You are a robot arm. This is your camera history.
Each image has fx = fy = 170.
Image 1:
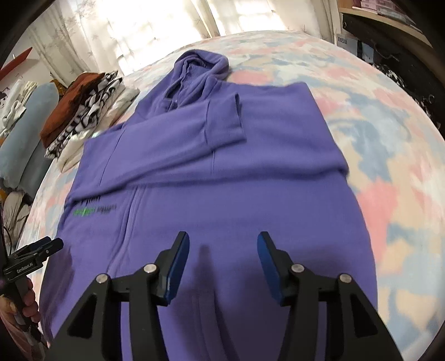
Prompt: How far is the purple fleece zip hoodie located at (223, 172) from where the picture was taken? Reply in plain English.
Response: Seen from the camera, the purple fleece zip hoodie located at (223, 172) lies at a depth of 18.8 cm.

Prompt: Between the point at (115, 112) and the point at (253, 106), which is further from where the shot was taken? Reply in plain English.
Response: Comparing the point at (115, 112) and the point at (253, 106), the more distant object is the point at (115, 112).

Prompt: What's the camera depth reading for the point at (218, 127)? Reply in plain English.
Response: Seen from the camera, the point at (218, 127) lies at a depth of 22.3 cm.

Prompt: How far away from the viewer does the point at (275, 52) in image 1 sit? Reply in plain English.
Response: The distance from the camera to the point at (275, 52) in image 1 is 38.4 cm.

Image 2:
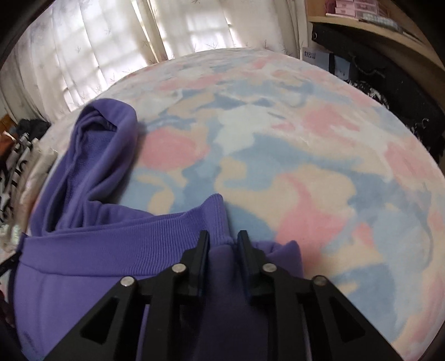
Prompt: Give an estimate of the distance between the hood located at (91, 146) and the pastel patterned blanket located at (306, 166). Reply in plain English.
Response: Between the hood located at (91, 146) and the pastel patterned blanket located at (306, 166), the distance is 32.6 cm.

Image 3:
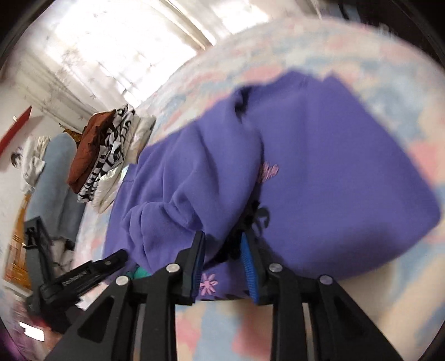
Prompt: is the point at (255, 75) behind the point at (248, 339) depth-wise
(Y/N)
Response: Y

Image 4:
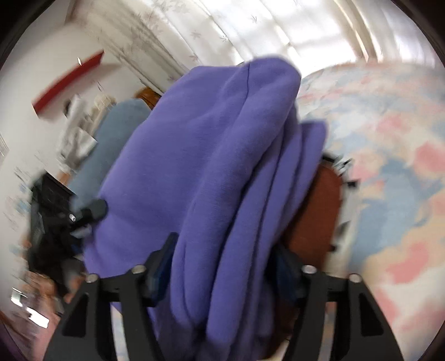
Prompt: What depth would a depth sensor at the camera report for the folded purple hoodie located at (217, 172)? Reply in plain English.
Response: From the lens, the folded purple hoodie located at (217, 172) is about 8.8 cm away.

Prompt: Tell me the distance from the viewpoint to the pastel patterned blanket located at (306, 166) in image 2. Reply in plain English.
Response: Relative to the camera, the pastel patterned blanket located at (306, 166) in image 2 sits at a depth of 15.6 cm.

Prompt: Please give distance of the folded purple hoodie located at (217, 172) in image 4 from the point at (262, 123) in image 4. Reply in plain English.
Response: The direct distance between the folded purple hoodie located at (217, 172) in image 4 and the point at (262, 123) in image 4 works out to 3.8 cm.

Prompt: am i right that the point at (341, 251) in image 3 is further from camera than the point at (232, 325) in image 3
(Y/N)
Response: N

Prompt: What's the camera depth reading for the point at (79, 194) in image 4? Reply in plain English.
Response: The point at (79, 194) in image 4 is at a depth of 42.7 cm.

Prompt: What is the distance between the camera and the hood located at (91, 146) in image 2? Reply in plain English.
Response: The depth of the hood located at (91, 146) in image 2 is 22.8 cm.

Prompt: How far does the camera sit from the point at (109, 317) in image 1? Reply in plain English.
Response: The distance between the camera and the point at (109, 317) in image 1 comes out to 4.5 cm.

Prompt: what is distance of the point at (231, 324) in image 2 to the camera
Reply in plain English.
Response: The point at (231, 324) in image 2 has a depth from the camera of 7.7 cm.

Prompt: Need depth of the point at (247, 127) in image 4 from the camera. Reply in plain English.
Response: The point at (247, 127) in image 4 has a depth from the camera of 9.0 cm.

